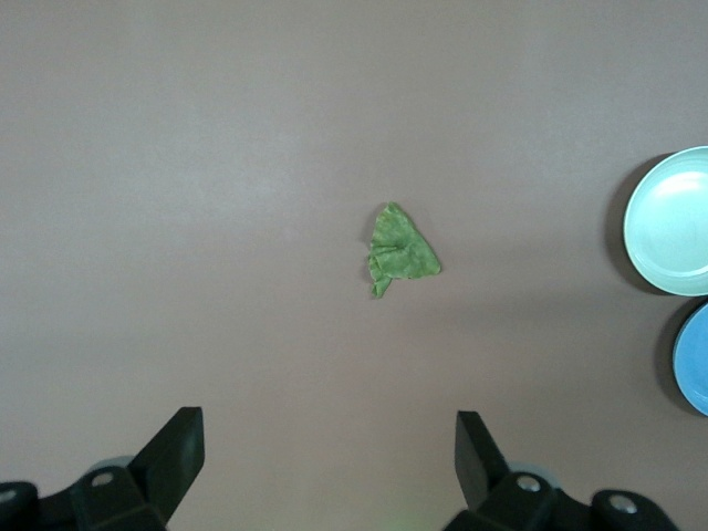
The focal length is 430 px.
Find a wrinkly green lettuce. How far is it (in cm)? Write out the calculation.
Position in the image: (399, 251)
Edges: (379, 213), (406, 279)
Size in pixels = √((406 − 379)² + (279 − 213)²) = 71 px
Real size ≈ 9.8 cm
Depth = focal length × real size ÷ size in pixels = 430 × 9.8 ÷ 71 = 59.4 cm
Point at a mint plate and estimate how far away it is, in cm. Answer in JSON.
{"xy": [669, 221], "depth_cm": 57.6}
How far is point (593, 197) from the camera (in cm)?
58.5
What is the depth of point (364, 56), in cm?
56.5
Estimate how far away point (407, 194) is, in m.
0.590
